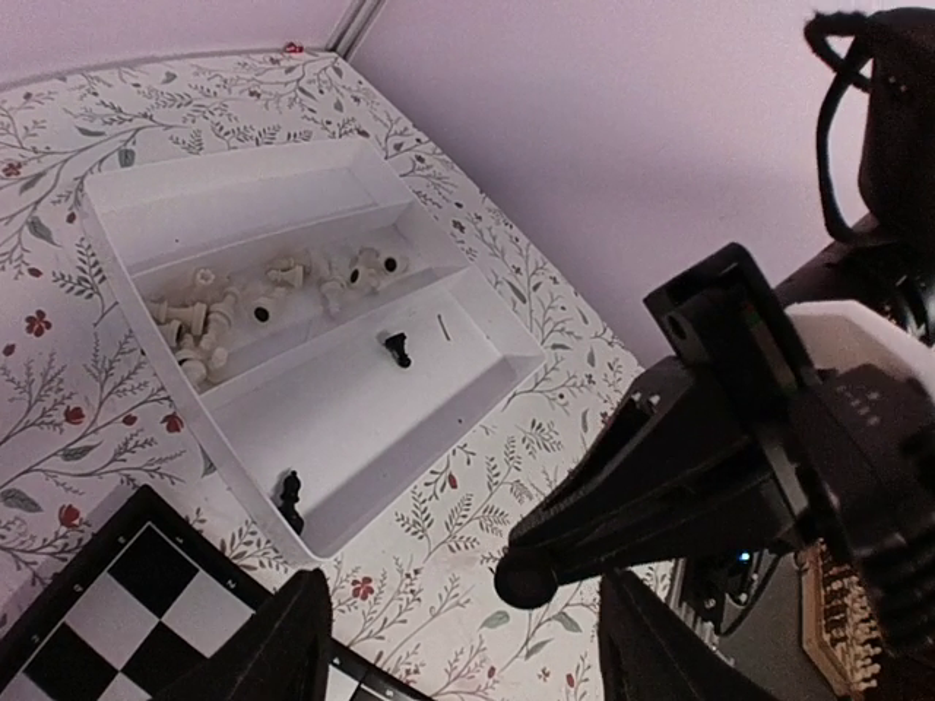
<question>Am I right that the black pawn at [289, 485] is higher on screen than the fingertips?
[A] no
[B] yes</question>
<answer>[B] yes</answer>
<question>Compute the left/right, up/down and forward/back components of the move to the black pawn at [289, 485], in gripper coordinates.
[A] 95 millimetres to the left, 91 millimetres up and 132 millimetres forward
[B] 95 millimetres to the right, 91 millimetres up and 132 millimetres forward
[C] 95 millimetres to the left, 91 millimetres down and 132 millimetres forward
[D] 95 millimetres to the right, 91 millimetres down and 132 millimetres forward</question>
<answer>[C] 95 millimetres to the left, 91 millimetres down and 132 millimetres forward</answer>
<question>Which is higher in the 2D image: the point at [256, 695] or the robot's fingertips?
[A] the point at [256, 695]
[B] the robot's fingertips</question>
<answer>[B] the robot's fingertips</answer>
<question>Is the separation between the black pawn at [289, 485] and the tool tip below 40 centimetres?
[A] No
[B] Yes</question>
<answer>[B] Yes</answer>
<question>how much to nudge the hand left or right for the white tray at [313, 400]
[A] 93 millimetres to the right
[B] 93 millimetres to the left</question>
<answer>[B] 93 millimetres to the left</answer>
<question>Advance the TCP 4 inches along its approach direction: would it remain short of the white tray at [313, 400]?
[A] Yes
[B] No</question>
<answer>[A] Yes</answer>
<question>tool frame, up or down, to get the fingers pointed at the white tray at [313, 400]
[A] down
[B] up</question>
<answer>[A] down</answer>
